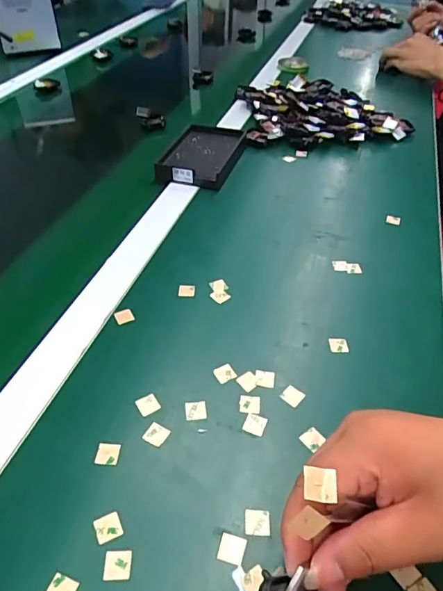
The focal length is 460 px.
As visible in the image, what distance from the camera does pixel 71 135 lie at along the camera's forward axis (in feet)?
4.855

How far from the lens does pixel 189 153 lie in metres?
0.629

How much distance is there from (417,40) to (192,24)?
38.51 inches

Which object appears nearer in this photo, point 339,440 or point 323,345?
point 339,440

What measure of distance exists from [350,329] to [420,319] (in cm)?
7.4

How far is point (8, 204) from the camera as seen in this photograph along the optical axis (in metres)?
1.532

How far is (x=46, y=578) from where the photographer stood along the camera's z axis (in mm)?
267

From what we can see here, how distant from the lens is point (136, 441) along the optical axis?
33.0 centimetres

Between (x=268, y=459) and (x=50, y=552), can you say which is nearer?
(x=50, y=552)

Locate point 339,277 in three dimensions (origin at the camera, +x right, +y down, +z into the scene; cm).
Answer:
(12.1, -1.9, 47.1)

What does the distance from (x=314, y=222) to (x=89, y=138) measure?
4.012 ft

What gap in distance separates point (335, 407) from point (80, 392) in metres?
0.200

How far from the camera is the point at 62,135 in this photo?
146.8 centimetres

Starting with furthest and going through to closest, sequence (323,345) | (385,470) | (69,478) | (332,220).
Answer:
(332,220) → (323,345) → (69,478) → (385,470)

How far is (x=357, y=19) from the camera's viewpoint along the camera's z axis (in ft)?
4.001

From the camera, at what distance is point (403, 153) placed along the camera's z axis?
0.677 m

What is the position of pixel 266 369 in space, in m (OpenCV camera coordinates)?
(0.037, 0.062, 0.381)

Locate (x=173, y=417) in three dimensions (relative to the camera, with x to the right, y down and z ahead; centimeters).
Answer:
(-3.7, 9.2, 34.7)

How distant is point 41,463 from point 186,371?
12.5 centimetres

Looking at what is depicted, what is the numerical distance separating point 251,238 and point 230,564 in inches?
13.13

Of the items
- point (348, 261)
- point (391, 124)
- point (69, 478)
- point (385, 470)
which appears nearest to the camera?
point (385, 470)

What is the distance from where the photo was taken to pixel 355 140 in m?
0.685
